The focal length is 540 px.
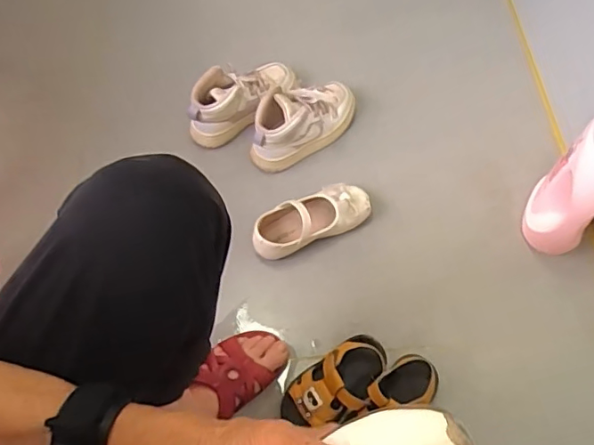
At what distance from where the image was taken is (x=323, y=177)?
84.8 centimetres

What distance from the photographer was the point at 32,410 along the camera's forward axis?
335 mm

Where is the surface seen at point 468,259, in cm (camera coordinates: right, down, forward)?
(26.0, 5.6, 81.0)

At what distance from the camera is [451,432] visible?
265 millimetres

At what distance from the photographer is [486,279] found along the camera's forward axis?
796 mm

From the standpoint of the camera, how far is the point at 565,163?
704mm

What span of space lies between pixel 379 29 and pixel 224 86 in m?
0.601

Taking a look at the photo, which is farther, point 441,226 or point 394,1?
point 394,1

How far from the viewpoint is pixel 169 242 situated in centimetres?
38.5

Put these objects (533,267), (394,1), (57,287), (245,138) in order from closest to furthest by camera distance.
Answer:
(57,287) → (533,267) → (245,138) → (394,1)

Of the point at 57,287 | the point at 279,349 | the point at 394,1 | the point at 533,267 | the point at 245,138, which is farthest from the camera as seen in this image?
the point at 394,1

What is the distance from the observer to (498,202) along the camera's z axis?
2.777ft

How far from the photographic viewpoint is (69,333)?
0.371m

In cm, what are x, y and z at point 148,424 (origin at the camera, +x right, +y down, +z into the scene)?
(-9.2, 12.5, 33.4)

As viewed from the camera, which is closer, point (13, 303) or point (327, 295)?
point (13, 303)

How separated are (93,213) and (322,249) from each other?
1.557 ft

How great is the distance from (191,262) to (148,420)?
0.360 feet

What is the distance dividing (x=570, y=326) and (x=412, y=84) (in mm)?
454

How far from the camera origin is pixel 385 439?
0.266 meters

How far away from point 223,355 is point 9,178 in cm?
44.4

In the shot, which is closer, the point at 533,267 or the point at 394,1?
the point at 533,267

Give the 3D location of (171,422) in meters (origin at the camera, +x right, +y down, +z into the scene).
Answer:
(-0.077, 0.122, 0.332)

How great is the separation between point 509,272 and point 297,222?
1.072ft
